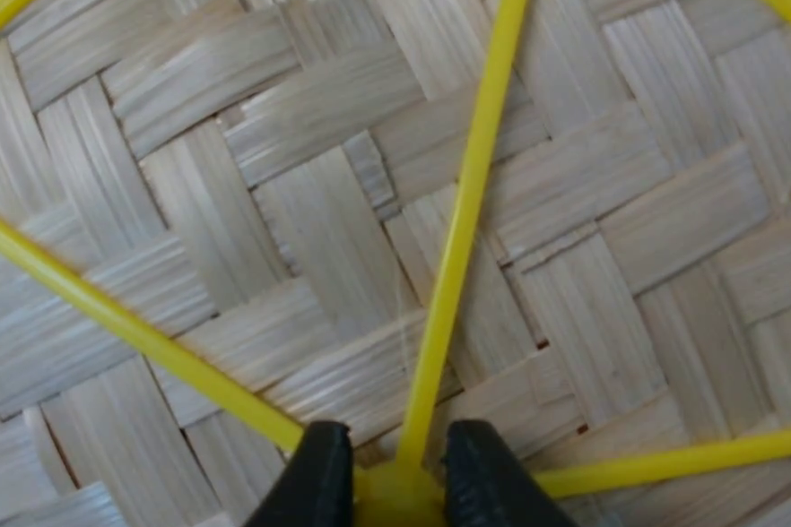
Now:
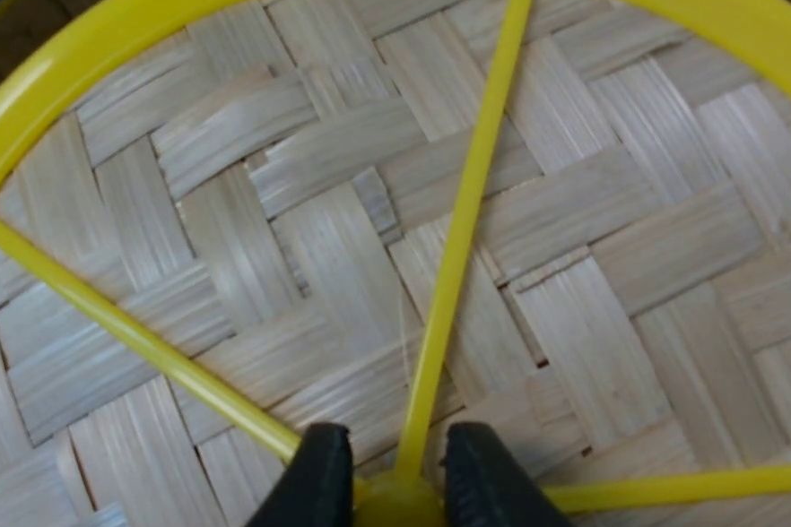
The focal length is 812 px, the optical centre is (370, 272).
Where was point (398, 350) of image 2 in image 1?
moved
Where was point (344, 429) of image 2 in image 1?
on the gripper
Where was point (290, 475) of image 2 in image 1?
on the gripper
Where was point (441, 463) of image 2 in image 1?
on the gripper
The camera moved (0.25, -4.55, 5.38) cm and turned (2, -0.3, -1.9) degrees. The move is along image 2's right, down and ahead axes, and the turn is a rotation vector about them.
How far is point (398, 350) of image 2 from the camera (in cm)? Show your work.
Same point in image 1: it moved, so can't triangulate
Depth by eye ≈ 12.1 cm
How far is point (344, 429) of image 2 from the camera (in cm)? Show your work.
Same point in image 1: it moves with the camera, so can't triangulate
Depth by eye ≈ 11.1 cm
